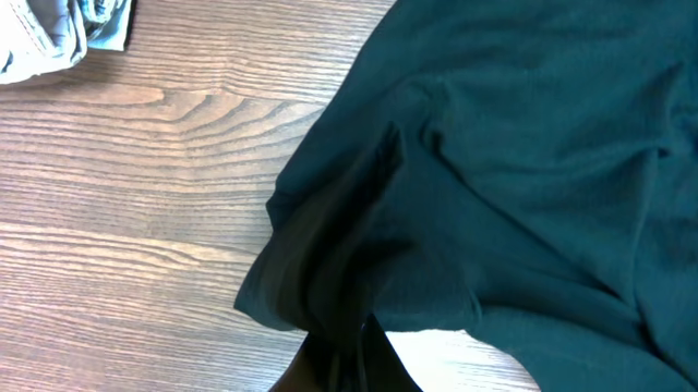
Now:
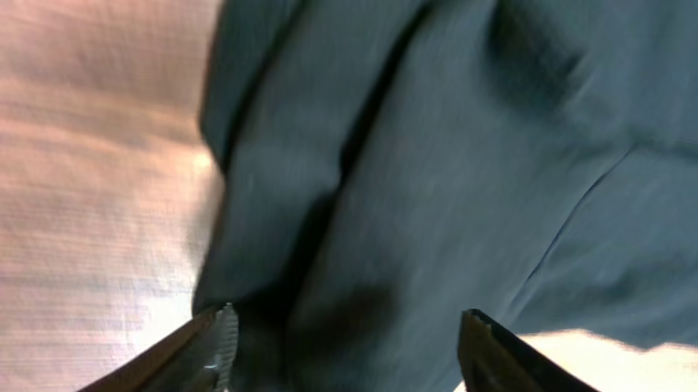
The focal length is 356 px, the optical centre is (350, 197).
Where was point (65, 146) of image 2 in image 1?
[139, 261]
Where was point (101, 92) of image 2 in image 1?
[153, 237]
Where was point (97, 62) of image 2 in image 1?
[152, 226]
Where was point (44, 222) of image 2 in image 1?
[129, 295]
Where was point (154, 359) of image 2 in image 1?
on the gripper
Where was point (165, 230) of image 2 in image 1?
[177, 299]
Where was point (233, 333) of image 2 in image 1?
on the gripper
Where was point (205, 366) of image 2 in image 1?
on the gripper
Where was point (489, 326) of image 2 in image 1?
on the gripper
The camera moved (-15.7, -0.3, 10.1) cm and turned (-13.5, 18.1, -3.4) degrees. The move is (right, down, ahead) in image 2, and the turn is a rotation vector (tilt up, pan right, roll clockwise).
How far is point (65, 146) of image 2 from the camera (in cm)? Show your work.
Match in image 1: (139, 261)
Lens distortion: small
With the camera's turn undone = (139, 261) rotated by (13.5, -18.1, 3.4) degrees = (-54, 162)
Disparity in x = -54 − 65 = -119 px
Pixels from centre = -54 − 350 = -404 px
Depth = (focal length × move right − pixels from centre × move ahead) / disparity = (356 × (-15.7) − (-404) × 10.1) / (-119) = (-5589.2 − (-4080.4)) / (-119) = -1508.8 / (-119) = 12.7 cm
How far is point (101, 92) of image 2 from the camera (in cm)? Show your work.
Match in image 1: (153, 237)
Lens distortion: small
With the camera's turn undone = (153, 237) rotated by (13.5, -18.1, 3.4) degrees = (-35, 132)
Disparity in x = -35 − 101 = -136 px
Pixels from centre = -35 − 350 = -385 px
Depth = (focal length × move right − pixels from centre × move ahead) / disparity = (356 × (-15.7) − (-385) × 10.1) / (-136) = (-5589.2 − (-3888.5)) / (-136) = -1700.7 / (-136) = 12.5 cm
